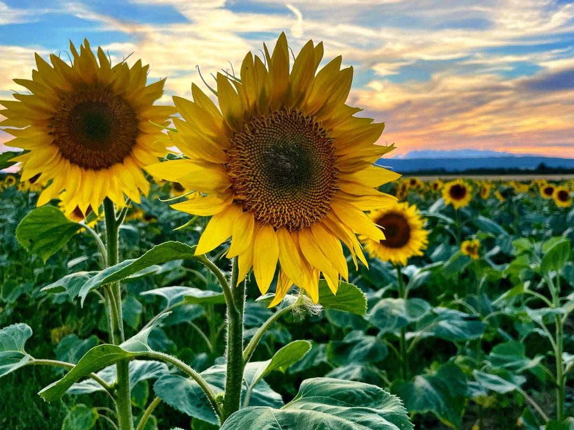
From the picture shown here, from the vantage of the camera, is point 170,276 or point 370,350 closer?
point 370,350

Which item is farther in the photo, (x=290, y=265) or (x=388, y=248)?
(x=388, y=248)

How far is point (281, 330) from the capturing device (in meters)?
3.78

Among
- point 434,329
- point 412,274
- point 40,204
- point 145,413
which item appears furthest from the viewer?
point 412,274

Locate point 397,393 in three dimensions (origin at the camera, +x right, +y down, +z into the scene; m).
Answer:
(0.51, 0.83, 2.83)

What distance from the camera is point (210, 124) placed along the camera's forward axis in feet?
4.45

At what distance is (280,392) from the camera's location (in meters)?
3.73

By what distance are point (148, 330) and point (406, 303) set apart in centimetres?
164

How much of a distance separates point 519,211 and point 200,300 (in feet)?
28.0

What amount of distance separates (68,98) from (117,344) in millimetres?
864

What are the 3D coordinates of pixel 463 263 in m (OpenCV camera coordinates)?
(1.07, 0.29, 3.66)

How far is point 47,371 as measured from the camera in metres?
3.73

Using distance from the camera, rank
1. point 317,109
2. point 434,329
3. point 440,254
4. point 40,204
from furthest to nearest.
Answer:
point 440,254 > point 434,329 > point 40,204 > point 317,109

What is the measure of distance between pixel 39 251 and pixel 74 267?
3.11 metres

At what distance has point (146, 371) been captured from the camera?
2.10 metres

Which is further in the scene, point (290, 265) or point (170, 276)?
point (170, 276)

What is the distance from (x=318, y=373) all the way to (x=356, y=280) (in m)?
0.65

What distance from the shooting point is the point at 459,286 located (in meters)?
5.37

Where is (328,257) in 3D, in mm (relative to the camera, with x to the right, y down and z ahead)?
(101, 102, 1488)

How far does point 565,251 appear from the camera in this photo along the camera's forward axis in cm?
299

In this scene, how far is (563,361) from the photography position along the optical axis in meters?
3.04

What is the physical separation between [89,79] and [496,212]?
710cm

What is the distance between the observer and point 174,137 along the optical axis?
1.30 meters
